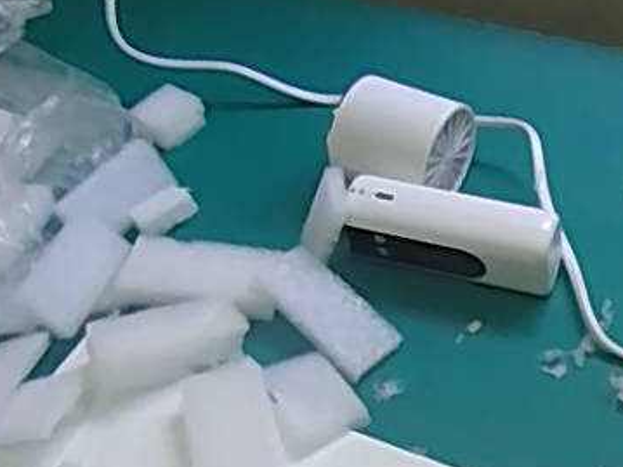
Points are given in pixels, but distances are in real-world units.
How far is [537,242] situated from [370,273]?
78 millimetres

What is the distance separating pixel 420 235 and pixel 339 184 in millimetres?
43

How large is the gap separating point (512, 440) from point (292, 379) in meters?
0.09

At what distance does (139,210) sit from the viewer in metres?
0.52

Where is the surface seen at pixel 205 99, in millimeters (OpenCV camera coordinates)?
(-56, -73, 574)

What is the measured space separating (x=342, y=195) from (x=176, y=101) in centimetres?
15.3

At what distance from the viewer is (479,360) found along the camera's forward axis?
444 millimetres

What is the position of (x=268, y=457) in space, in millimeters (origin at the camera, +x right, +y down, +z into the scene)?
(-15, 84, 408)

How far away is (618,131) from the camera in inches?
20.74

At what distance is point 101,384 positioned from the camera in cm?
44.5

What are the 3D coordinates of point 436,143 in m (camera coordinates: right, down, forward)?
(0.058, -0.042, 0.475)

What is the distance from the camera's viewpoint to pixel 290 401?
1.396 feet

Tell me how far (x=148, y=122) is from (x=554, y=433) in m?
0.27

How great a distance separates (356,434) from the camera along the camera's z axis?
41.5cm

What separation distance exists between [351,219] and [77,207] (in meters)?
0.13

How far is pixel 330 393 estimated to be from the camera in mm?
431

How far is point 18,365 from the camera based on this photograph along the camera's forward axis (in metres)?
0.46

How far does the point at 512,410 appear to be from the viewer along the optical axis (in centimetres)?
42.5
